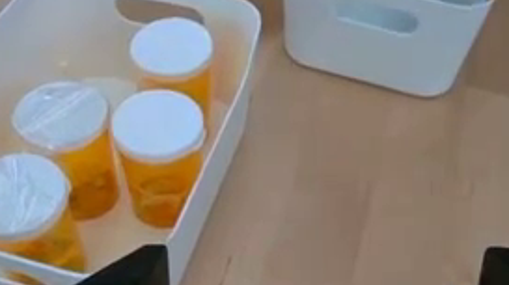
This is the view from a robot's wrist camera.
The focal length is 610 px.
To decrease the gap between the bottle at (62, 110) and the white cap at (157, 127) by moving only the bottle at (62, 110), do I sweep it left or right in the image?
A) right B) left
A
If we keep only the pixel columns to the left of the bottle at (62, 110)'s center, is the white cap at (157, 127)'s center kept?
A) yes B) no
B
Which way should the white bin at (58, 34) slide to get closer to the centre of the photo, right or left?
A) right B) left
A
